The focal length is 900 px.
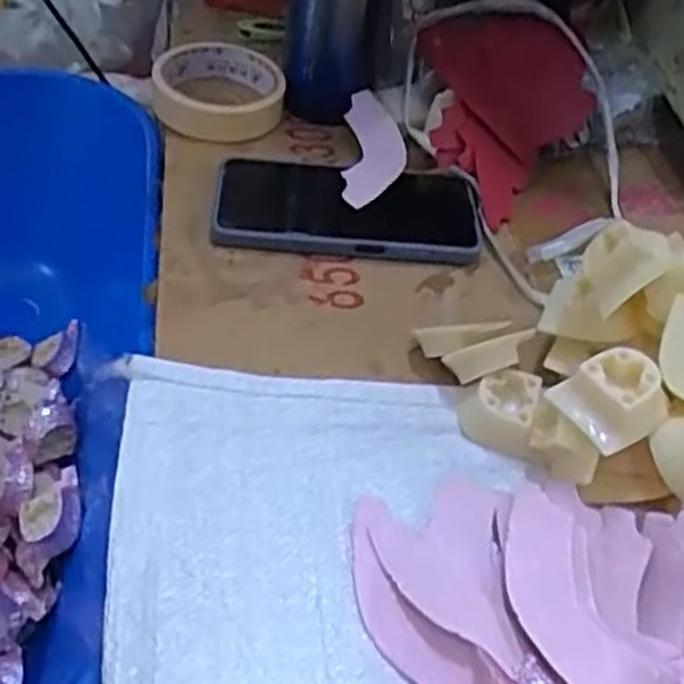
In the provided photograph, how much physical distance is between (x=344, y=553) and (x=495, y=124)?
13.21 inches

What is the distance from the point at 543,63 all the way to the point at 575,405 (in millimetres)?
303

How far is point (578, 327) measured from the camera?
45.7 cm

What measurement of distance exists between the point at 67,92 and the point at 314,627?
1.902 ft

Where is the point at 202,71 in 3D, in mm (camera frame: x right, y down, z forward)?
(-102, -199, 646)

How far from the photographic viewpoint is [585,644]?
36.4 cm

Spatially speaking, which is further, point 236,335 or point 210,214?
point 210,214

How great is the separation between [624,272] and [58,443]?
1.316 feet

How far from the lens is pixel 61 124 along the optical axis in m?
0.843

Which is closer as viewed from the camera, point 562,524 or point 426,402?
point 562,524

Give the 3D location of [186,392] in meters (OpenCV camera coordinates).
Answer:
(-0.076, 0.025, 0.442)

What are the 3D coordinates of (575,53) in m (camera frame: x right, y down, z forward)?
(0.165, -0.204, 0.627)

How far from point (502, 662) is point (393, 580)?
0.057m

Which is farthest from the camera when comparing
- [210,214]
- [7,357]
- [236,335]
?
[7,357]

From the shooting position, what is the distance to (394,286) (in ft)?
1.709

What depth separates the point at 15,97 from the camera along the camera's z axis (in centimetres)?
79.3

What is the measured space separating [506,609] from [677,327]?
0.492 ft

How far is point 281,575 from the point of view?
0.392 meters

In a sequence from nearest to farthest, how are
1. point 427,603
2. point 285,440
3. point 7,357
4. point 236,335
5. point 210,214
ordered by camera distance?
point 427,603 < point 285,440 < point 236,335 < point 210,214 < point 7,357

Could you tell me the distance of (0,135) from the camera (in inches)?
33.91

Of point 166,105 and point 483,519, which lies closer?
point 483,519

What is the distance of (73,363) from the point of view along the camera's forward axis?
2.377 feet

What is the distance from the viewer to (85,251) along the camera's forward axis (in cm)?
108.3
